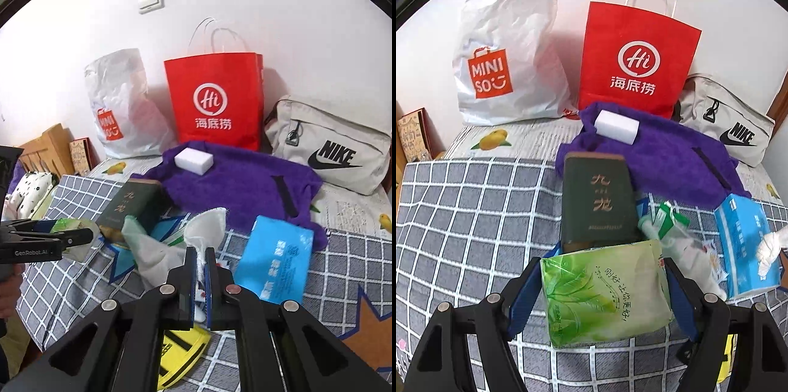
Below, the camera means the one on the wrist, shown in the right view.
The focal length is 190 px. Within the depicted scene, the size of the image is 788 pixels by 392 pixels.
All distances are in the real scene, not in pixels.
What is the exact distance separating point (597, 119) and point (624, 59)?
148 millimetres

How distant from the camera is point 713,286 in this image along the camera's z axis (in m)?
0.161

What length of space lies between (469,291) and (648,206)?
26.7 centimetres

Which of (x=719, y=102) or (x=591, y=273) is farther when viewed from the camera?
(x=719, y=102)

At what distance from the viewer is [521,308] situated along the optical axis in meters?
0.072

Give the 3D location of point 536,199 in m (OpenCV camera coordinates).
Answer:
(-0.074, 0.004, 0.242)

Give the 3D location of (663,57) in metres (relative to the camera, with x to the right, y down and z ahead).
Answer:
(0.140, -0.288, 0.289)

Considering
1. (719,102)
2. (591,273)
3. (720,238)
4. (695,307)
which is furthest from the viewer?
(719,102)

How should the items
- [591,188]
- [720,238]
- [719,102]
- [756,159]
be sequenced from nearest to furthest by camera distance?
[591,188]
[720,238]
[719,102]
[756,159]

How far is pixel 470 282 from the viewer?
0.569 ft

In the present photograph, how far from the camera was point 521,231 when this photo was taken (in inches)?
8.64

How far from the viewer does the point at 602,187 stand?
20.2 cm

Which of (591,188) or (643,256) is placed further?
(591,188)

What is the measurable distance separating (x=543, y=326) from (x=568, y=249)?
88 mm

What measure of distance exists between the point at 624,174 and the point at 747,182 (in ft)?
1.275

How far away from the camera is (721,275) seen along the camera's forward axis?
0.211 metres

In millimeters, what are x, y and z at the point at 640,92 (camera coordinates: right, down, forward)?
(103, -231, 364)

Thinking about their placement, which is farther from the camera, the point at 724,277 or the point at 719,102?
the point at 719,102

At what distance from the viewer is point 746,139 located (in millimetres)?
366

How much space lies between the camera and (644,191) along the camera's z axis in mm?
283

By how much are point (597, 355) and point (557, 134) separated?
0.363 meters

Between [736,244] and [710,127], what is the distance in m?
0.307

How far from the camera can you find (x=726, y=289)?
19.8cm
